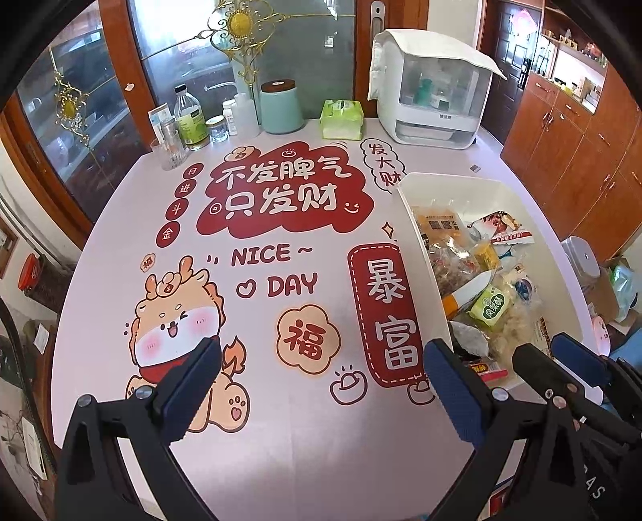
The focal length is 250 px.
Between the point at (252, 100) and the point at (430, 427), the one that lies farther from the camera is the point at (252, 100).
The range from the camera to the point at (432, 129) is 19.0 in.
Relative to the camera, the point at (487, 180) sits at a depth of 13.0 in.
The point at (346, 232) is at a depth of 15.2 in.
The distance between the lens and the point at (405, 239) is 12.7 in.
